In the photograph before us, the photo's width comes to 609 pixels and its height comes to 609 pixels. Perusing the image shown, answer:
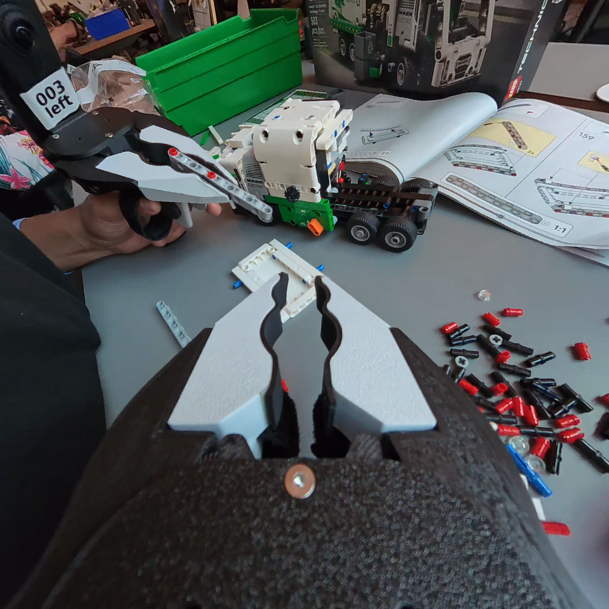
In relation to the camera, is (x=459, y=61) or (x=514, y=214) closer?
(x=514, y=214)

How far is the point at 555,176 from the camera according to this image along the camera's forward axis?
0.237 metres

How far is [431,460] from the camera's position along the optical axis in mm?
56

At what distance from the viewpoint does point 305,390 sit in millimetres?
181

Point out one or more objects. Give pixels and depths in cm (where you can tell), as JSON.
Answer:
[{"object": "grey beam", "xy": [220, 181], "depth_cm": 19.2}, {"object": "truck", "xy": [309, 177], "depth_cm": 21.0}, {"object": "white panel", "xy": [273, 266]}]

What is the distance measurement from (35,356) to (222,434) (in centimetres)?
20.4

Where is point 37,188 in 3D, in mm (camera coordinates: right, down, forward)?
(-758, -328, 724)

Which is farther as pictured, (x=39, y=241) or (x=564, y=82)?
(x=564, y=82)

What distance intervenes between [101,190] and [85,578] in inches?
9.17

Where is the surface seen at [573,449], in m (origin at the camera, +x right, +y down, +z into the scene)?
(0.141, 0.076, 0.134)

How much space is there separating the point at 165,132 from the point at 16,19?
0.089 meters

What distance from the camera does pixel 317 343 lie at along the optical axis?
19.9 centimetres

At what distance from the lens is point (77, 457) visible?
0.573 feet

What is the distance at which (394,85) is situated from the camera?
1.311 ft

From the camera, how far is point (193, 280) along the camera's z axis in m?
0.269

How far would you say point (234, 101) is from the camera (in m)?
0.490

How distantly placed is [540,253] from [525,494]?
0.729 feet

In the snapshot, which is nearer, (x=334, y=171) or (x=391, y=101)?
(x=334, y=171)
